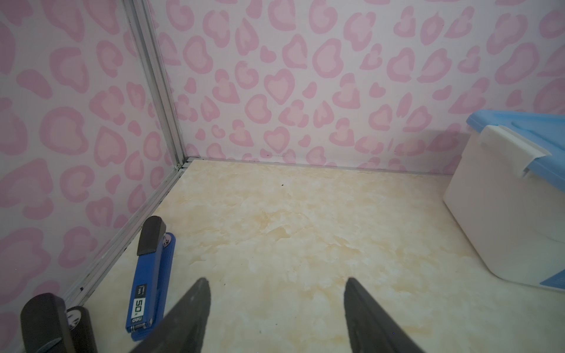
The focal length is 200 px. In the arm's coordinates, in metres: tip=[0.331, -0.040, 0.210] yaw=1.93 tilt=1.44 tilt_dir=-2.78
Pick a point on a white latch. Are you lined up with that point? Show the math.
White latch: at (501, 147)
Going straight down, the gripper lands: below the image
Gap right in the image ~ 0.327 m
Gap up in the image ~ 0.201 m
Image right, in the arm's axes = (cos(yaw), sin(yaw)) = (cos(1.93), sin(1.93)) = (-0.352, 0.936)
Image up, in the arm's axes = (-sin(yaw), cos(yaw)) = (-0.936, -0.352)
Move = gap right * image right + gap up * image up = 0.327 * (-0.352, 0.936) + 0.201 * (-0.936, -0.352) = (-0.303, 0.235) m
Target = tip + move = (0.331, -0.040) + (-0.303, 0.235) = (0.028, 0.195) m
Distance to move = sqrt((-0.303)**2 + 0.235**2) = 0.383 m
Lined up (within 0.02 m)? 0.383 >= 0.02, so no
